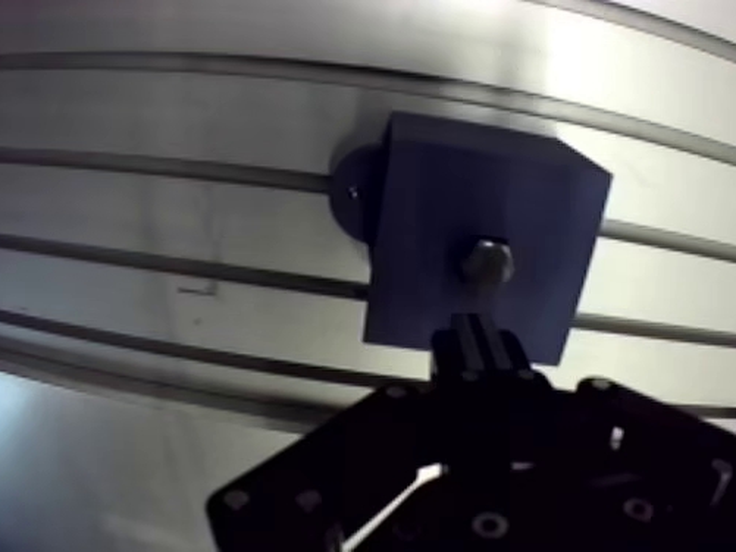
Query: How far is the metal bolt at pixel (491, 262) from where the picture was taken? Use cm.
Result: Around 18.2 cm
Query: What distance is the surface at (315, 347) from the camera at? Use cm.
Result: Around 28.4 cm
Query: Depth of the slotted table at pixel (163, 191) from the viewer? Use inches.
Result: Around 10.0 in
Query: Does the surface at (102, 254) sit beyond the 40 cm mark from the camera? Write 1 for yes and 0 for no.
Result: 0
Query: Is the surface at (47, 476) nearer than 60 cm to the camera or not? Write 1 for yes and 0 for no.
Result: 1
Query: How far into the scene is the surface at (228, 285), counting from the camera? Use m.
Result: Around 0.272 m
